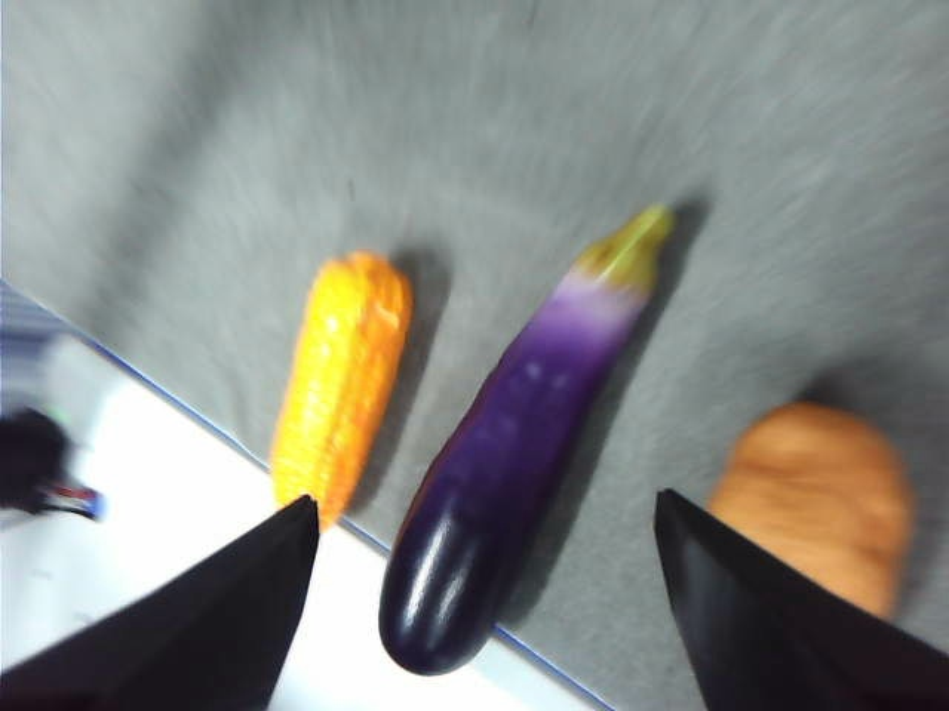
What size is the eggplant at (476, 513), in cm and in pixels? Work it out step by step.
Physical span ≈ 17.8 cm
Opposite edges: (404, 668), (608, 235)
Span in pixels = √((608 - 404)² + (668 - 235)²) = 479 px
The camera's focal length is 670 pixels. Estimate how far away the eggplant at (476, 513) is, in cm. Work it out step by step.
Distance from the camera = focal length × physical span / span in pixels = 670 × 17.8 / 479 = 24.9 cm
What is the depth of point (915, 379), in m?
0.22
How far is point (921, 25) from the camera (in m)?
0.23
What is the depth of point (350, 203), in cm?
34.6
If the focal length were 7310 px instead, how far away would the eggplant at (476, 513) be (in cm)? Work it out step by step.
Distance from the camera = focal length × physical span / span in pixels = 7310 × 17.8 / 479 = 271.6 cm
